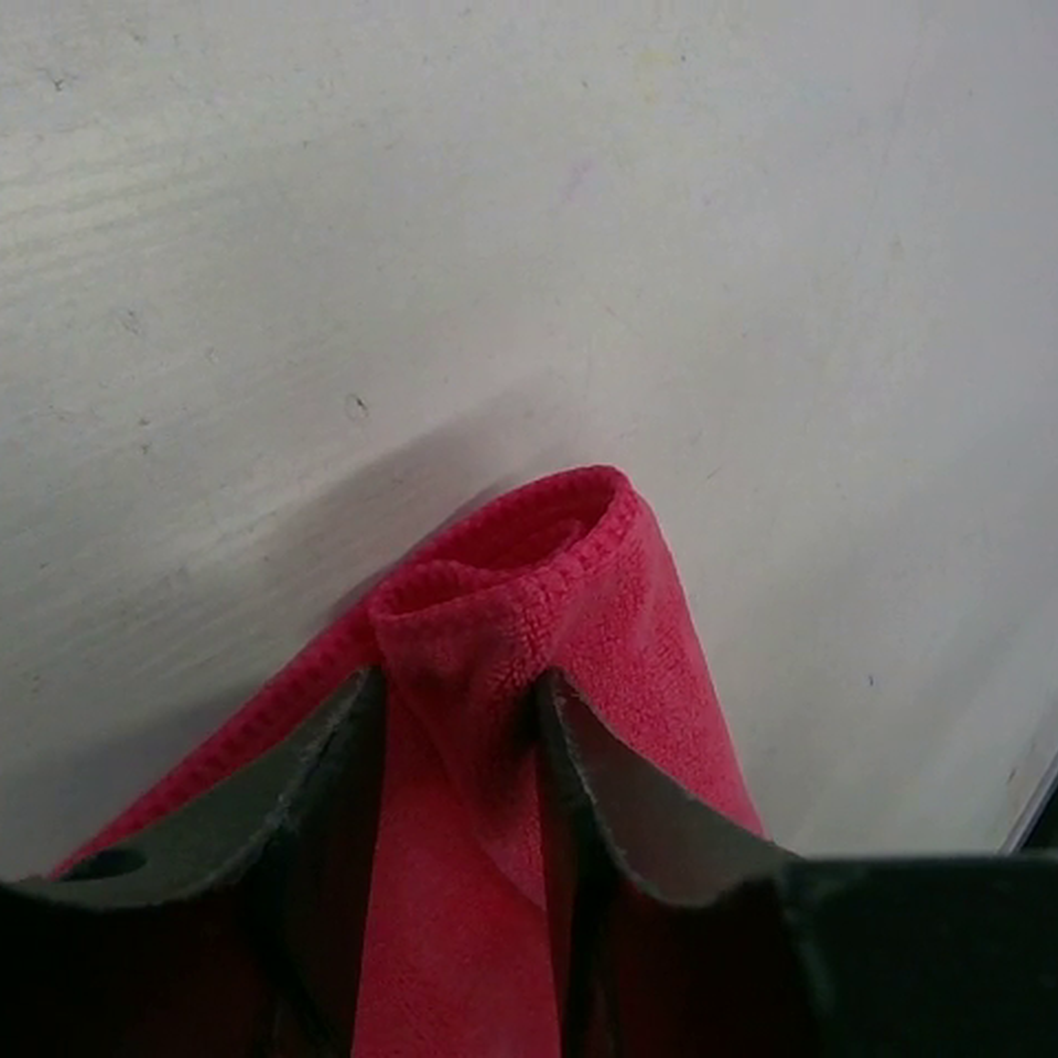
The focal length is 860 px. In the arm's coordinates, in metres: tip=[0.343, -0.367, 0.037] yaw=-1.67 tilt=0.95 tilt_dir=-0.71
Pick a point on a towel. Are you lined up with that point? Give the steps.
Towel: pixel (556, 574)
Going straight down, the gripper lands at: (462, 677)
Offset right in the image ≈ 0.012 m
Offset up in the image ≈ 0.017 m
Image right, in the arm's axes = (cos(yaw), sin(yaw)) = (cos(-1.67), sin(-1.67)) = (-0.099, -0.995)
Image up, in the arm's axes = (-sin(yaw), cos(yaw)) = (0.995, -0.099)
Move = offset right × image right + offset up × image up = 0.012 × (-0.099, -0.995) + 0.017 × (0.995, -0.099) = (0.016, -0.014) m
Target = tip + move = (0.343, -0.367) + (0.016, -0.014) = (0.359, -0.381) m
Distance to move = √(0.016² + (-0.014)²) = 0.021 m
Lined up (within 0.02 m)? 0.021 ≥ 0.02, so no
